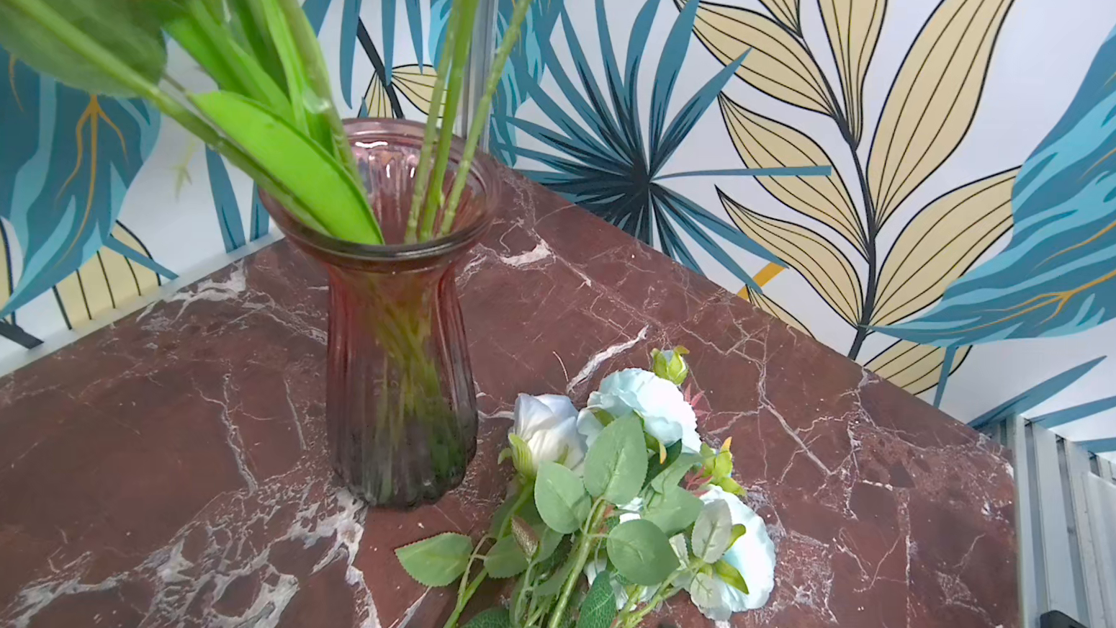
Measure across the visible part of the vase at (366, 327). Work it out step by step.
Real size ≈ 21.3 cm
Edges: (354, 493), (383, 120)
Size in pixels = √((383 - 354)² + (493 - 120)²) = 374 px
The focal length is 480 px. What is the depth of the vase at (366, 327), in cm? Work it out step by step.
Depth = focal length · real size / size in pixels = 480 · 21.3 / 374 = 27.3 cm
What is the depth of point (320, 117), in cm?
17.8
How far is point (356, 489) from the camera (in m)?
0.323
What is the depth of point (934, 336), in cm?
52.1
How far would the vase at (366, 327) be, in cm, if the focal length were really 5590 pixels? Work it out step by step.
Depth = focal length · real size / size in pixels = 5590 · 21.3 / 374 = 318.4 cm
